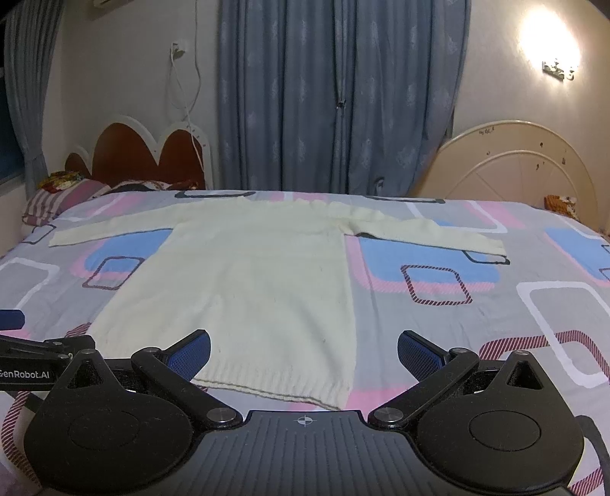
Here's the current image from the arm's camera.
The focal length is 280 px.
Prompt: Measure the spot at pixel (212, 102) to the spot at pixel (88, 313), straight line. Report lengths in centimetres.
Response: 154.7 cm

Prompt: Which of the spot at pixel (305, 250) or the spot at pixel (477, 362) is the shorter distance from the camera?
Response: the spot at pixel (477, 362)

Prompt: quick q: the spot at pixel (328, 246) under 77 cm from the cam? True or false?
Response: true

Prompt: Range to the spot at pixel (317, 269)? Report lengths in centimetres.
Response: 43.4 cm

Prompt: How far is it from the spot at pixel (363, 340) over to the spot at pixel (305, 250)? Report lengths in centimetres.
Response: 22.1 cm

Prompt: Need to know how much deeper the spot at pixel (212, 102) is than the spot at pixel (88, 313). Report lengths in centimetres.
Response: 111.8 cm

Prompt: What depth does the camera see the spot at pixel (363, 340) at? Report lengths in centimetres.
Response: 30.6 cm

